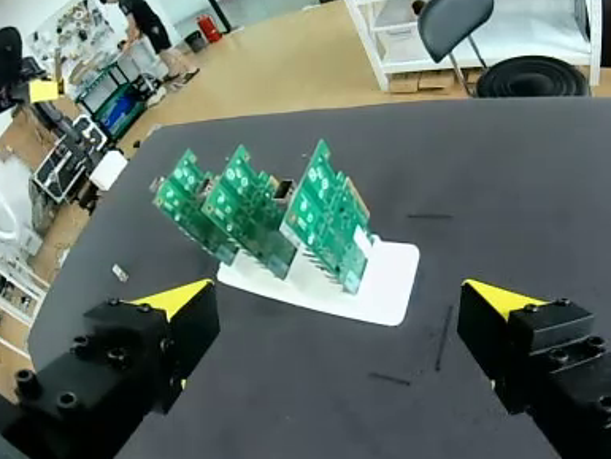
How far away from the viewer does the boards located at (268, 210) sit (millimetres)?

289 millimetres

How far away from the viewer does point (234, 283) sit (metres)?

0.379 metres

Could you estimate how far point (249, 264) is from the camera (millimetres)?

375 millimetres

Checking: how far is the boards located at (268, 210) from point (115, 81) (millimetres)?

4403 millimetres

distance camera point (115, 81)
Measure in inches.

137.5 inches

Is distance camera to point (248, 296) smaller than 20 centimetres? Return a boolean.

false

